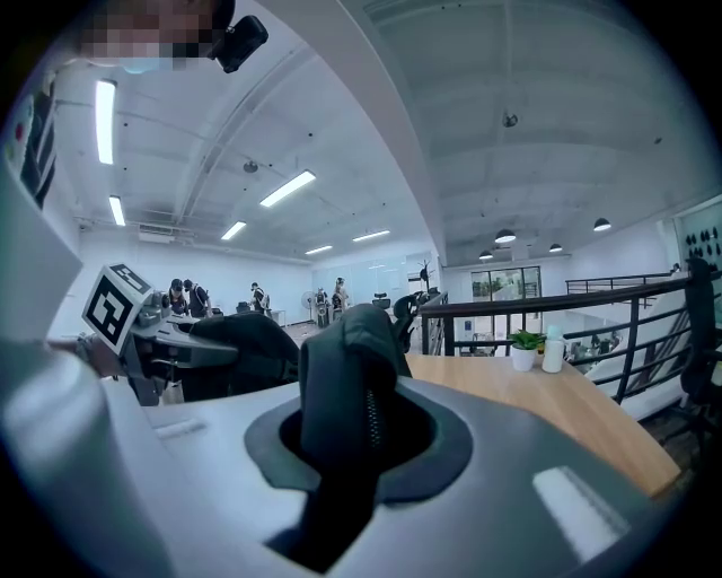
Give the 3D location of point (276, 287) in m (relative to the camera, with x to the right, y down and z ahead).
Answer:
(-3.233, -0.043, 6.113)

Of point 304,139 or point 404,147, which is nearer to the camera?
point 404,147

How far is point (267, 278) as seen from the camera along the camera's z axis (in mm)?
5894

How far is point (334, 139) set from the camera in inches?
90.73

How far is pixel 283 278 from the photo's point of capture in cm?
634.4

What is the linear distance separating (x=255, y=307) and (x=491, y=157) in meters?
6.88

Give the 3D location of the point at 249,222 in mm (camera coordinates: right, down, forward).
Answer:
(-3544, -2079, 4648)

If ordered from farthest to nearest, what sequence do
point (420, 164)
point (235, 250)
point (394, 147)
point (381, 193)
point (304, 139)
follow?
point (235, 250) → point (381, 193) → point (304, 139) → point (420, 164) → point (394, 147)

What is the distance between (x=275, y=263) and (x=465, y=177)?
668.2 cm

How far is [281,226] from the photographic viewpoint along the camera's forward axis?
528.9 centimetres

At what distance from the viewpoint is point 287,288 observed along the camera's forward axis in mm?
6414

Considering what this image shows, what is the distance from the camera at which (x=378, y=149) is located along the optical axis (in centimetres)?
261.7

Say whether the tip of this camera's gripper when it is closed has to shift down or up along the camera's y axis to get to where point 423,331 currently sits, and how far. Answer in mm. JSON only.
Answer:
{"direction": "down", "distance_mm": 225}

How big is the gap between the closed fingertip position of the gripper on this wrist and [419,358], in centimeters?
92.0

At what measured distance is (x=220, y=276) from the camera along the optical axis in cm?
457.9

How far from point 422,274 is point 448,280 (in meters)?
4.43

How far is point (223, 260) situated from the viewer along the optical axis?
4.70 m

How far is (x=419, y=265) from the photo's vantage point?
18.066 feet

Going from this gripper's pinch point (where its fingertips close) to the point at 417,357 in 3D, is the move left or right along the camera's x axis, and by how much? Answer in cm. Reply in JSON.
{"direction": "right", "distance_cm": 33.1}

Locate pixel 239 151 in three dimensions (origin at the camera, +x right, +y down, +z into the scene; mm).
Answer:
(-2121, -2379, 2103)

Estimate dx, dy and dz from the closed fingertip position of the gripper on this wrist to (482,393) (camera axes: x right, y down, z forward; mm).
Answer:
(428, 314, 359)

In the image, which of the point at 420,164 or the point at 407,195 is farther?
the point at 407,195

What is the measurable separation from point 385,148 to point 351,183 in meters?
1.23

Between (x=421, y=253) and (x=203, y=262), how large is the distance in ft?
23.23

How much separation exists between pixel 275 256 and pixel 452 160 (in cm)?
619.1

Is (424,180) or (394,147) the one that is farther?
(424,180)

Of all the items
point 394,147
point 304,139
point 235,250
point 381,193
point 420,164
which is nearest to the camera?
point 394,147
